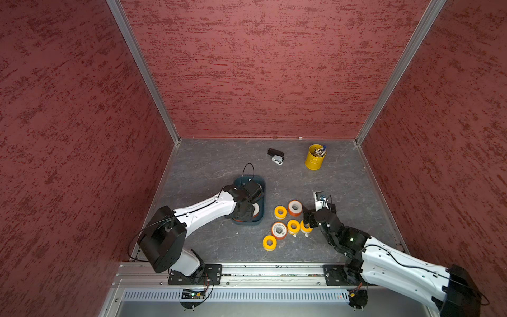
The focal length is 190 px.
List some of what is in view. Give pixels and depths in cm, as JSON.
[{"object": "aluminium front rail", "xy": [241, 276], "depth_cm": 76.6}, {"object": "black white stapler", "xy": [277, 157], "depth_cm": 110.2}, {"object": "yellow pen cup", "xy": [317, 153], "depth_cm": 94.2}]
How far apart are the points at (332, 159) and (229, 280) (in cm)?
82.6
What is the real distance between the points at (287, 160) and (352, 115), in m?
0.466
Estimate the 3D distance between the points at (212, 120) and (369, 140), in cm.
96.4
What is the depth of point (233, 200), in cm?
58.0
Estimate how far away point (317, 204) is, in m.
0.722
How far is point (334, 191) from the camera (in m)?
1.006
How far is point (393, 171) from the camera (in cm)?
96.9
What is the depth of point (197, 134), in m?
1.255
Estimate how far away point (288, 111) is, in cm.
110.6
